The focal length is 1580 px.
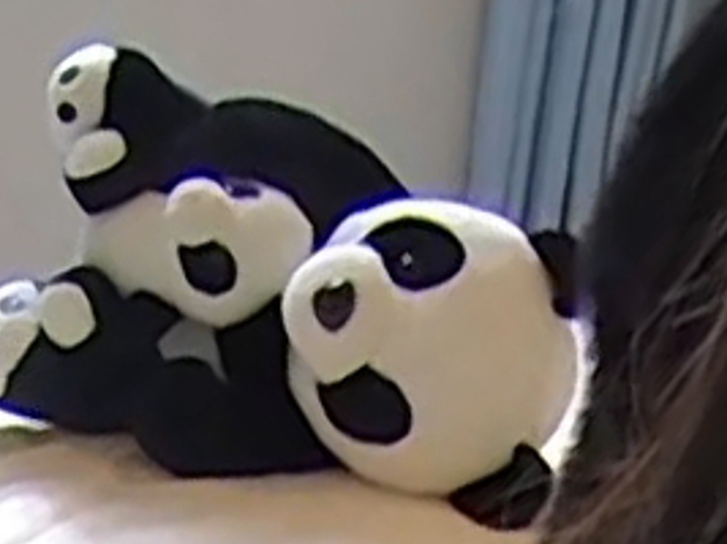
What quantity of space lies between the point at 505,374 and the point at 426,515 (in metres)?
0.12

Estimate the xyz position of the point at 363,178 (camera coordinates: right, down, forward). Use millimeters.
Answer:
(0, -77, 1306)

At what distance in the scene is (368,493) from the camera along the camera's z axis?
3.952ft

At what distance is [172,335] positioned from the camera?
1.21m

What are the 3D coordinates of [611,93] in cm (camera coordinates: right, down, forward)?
(38.8, -28.0, 251.3)

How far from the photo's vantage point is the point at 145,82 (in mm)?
1255

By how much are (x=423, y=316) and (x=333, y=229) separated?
106 millimetres

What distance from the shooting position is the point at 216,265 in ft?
3.87

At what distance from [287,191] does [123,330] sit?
172 millimetres

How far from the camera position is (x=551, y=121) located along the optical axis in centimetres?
248.1

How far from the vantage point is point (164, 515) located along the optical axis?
1.16 m

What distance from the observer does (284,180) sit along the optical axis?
1256 millimetres

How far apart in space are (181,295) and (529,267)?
26.6 centimetres

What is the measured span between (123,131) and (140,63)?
0.237 ft

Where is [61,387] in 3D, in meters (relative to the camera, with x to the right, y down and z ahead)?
(-0.232, 0.089, 1.203)

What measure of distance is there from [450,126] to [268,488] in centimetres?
132.1

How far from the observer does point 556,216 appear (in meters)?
2.47

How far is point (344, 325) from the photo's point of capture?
113.6 centimetres
